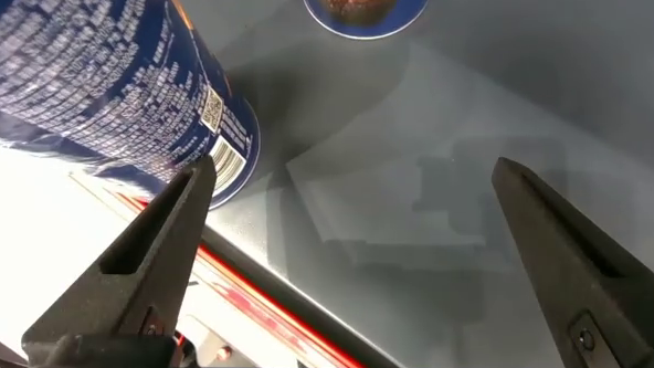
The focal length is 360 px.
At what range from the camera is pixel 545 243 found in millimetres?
95

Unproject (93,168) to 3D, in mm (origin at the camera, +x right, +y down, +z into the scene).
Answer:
(-63, -4, 97)

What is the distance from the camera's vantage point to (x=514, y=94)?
6.52 inches

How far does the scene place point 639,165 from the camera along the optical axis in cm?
15.7

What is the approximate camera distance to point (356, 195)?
0.160 metres

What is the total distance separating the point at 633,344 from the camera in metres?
0.066

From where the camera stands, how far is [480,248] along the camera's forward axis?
0.153 meters

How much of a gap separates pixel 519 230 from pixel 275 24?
0.470 feet

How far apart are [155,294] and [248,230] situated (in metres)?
0.081

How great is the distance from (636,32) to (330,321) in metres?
0.195

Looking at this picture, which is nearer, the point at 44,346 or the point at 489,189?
the point at 44,346

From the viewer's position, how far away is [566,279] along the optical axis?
0.282ft

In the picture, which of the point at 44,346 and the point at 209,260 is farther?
the point at 209,260

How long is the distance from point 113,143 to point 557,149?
0.171 m

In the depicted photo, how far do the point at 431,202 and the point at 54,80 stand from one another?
0.445ft

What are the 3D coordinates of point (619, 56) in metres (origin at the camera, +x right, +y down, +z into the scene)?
(0.136, -0.059, 0.167)

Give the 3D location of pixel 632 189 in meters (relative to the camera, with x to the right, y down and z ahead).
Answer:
(0.131, 0.002, 0.155)

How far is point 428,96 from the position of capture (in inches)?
6.59

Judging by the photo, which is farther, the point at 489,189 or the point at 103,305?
the point at 489,189

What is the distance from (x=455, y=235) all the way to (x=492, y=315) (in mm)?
35

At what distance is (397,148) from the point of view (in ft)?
0.536
